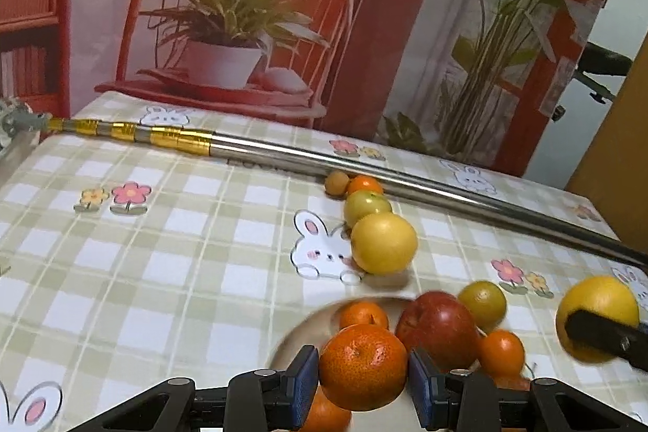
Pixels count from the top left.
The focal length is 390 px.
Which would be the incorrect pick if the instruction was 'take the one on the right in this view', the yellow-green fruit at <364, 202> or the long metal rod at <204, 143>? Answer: The long metal rod.
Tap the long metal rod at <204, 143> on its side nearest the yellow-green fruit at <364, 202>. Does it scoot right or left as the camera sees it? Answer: Left.
